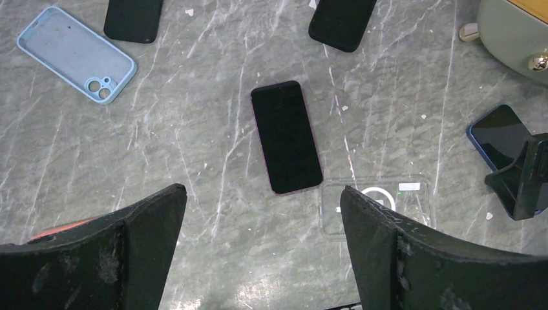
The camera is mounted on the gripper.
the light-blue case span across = 7.7 cm
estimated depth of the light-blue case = 38.3 cm
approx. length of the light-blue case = 16.2 cm
